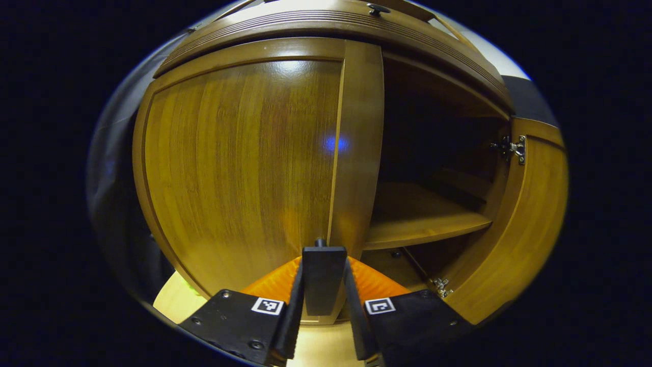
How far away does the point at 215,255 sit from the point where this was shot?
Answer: 14.4 cm
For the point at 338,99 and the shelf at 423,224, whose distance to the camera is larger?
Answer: The shelf at 423,224
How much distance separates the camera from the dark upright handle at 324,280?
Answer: 11.1 cm
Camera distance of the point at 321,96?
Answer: 10.0 cm
